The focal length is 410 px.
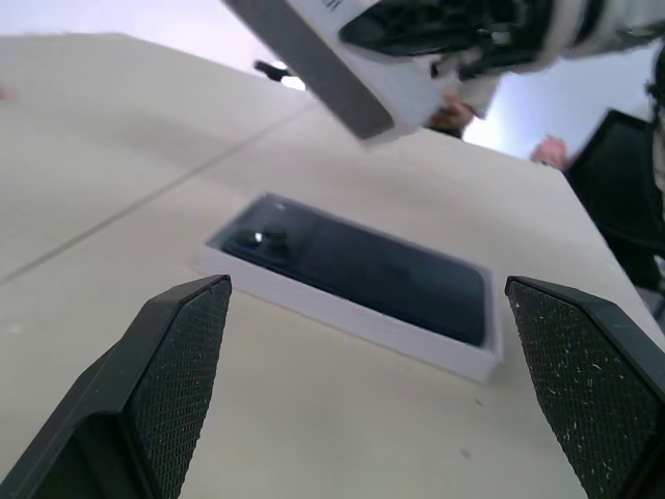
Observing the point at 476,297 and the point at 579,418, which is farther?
the point at 476,297

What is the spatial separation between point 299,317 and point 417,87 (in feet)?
0.470

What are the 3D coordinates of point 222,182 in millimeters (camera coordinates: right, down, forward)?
(-95, -60, 354)

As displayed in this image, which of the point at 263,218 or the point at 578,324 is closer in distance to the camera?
the point at 578,324

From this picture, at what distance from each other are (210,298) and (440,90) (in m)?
0.190

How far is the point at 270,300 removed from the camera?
24.0cm

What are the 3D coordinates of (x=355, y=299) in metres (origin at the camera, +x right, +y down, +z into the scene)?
(0.013, 0.027, 0.228)

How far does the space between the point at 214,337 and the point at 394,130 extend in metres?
0.178

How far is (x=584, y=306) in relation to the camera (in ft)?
0.247

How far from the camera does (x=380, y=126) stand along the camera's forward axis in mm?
236

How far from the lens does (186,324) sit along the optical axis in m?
0.075

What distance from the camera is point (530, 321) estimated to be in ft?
0.305

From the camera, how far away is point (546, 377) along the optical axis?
0.278 ft

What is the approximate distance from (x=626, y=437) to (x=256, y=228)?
227mm

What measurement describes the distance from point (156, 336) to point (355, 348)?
0.172 metres

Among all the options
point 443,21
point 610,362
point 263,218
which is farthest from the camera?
point 263,218

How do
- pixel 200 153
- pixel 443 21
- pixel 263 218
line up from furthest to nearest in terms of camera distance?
pixel 200 153 > pixel 263 218 > pixel 443 21

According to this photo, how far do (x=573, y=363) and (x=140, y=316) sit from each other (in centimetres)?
7.9

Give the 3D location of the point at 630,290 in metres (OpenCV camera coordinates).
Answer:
(0.268, 0.035, 0.366)

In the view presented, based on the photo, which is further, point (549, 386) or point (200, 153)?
point (200, 153)

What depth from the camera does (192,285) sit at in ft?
0.297

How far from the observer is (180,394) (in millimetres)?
71

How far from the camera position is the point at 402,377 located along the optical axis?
21.9 cm
